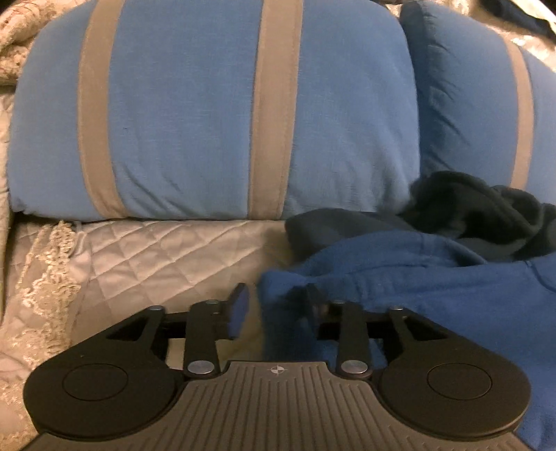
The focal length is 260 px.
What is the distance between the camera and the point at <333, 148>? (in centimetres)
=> ~25.7 centimetres
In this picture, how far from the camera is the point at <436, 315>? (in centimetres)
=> ~12.9 centimetres
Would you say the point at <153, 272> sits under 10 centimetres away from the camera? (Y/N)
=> N
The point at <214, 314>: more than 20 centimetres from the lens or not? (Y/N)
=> N
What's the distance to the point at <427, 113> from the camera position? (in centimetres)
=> ~26.3 centimetres
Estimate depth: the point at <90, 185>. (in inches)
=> ~9.6 inches
